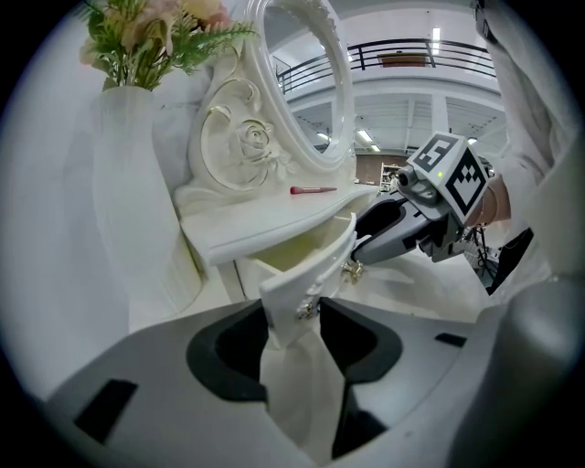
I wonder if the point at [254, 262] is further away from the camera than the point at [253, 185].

no

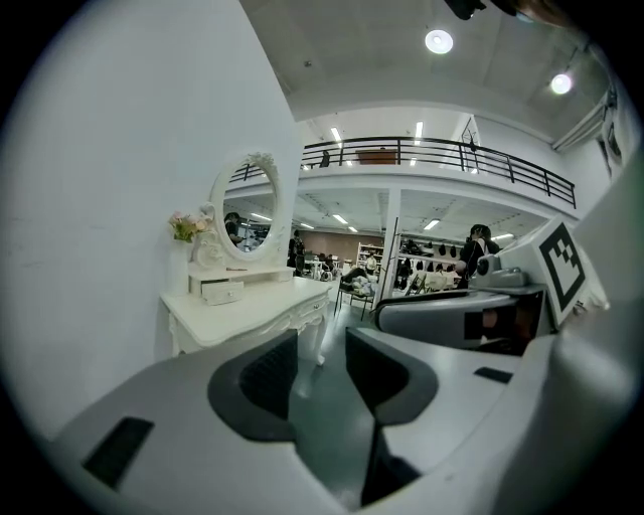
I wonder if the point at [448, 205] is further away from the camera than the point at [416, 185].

yes

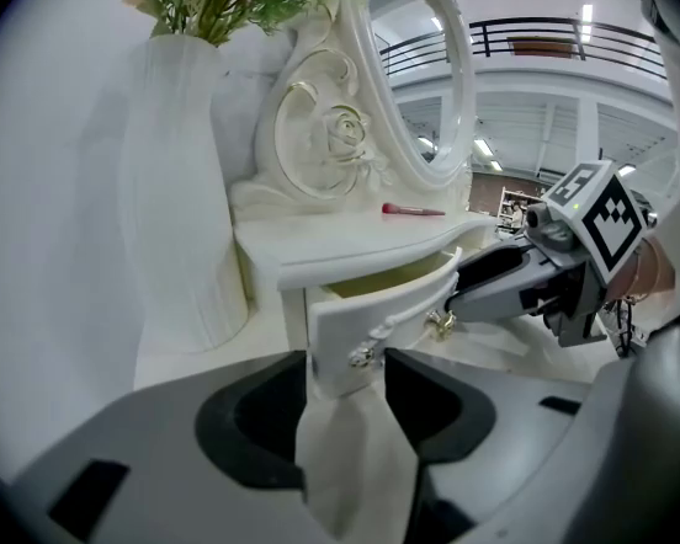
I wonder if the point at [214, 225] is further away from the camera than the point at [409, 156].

no

